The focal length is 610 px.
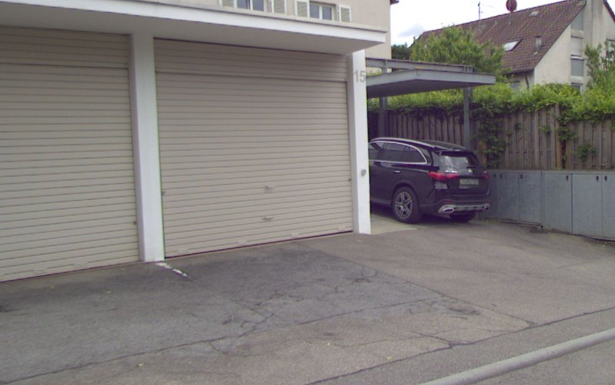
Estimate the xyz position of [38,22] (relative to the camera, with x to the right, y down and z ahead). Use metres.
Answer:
(-3.27, -2.01, 7.89)

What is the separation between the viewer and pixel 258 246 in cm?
940

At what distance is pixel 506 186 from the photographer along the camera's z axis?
12.8 metres

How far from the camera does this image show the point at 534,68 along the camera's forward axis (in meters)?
33.4

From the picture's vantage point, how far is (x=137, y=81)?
28.2 ft

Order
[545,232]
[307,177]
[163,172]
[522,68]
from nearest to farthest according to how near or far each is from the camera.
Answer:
[163,172] → [307,177] → [545,232] → [522,68]

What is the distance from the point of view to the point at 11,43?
25.8ft

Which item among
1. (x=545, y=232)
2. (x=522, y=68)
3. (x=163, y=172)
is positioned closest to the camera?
(x=163, y=172)

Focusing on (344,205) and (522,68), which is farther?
(522,68)

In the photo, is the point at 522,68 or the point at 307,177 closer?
the point at 307,177

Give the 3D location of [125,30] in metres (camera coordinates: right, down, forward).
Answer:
(-2.46, -2.13, 8.62)

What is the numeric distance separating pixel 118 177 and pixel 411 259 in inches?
166

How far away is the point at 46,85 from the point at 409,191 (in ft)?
22.0

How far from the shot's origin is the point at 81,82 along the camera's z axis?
8341 millimetres

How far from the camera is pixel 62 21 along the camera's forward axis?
7.93 metres

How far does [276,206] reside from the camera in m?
10.00

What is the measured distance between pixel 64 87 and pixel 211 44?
214 centimetres

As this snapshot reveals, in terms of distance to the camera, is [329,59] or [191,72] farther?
[329,59]

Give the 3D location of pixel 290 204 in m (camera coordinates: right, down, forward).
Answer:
(-0.26, 0.19, 10.12)

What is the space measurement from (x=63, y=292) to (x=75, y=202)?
1.60 meters

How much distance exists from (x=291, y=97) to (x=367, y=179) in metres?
3.61

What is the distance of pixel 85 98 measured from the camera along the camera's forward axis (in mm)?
8366

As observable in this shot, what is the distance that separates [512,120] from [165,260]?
8.52 meters
